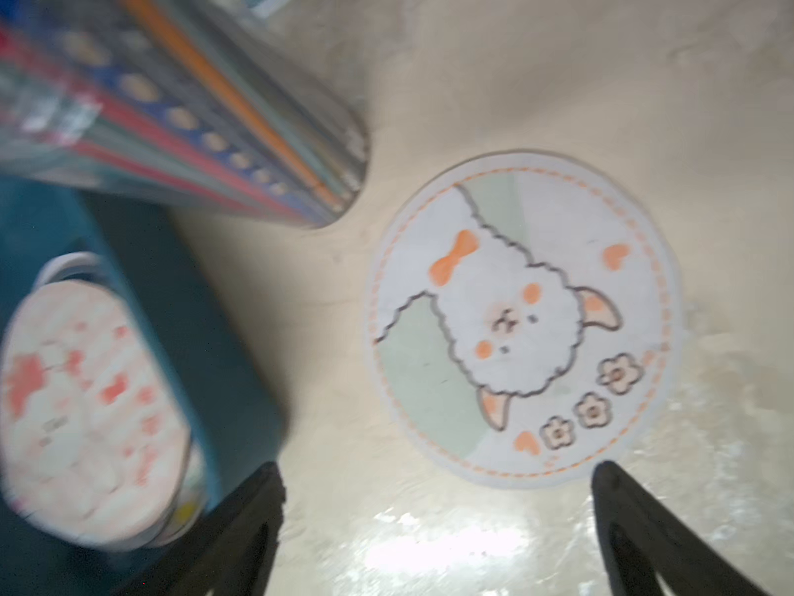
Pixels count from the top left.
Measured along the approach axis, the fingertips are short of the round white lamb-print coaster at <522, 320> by 4.2 in.
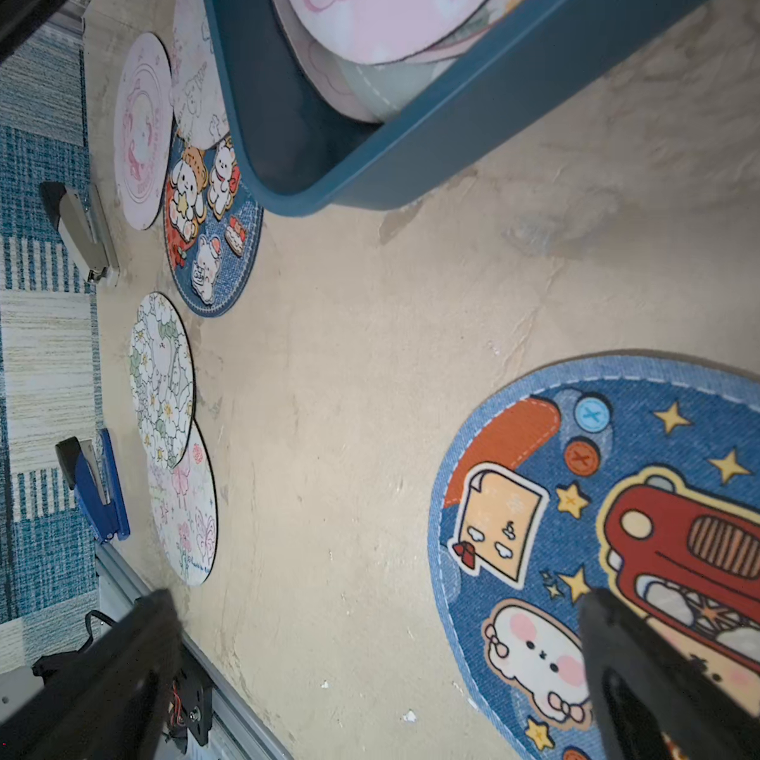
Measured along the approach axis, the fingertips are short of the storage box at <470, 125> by 4.0 in.
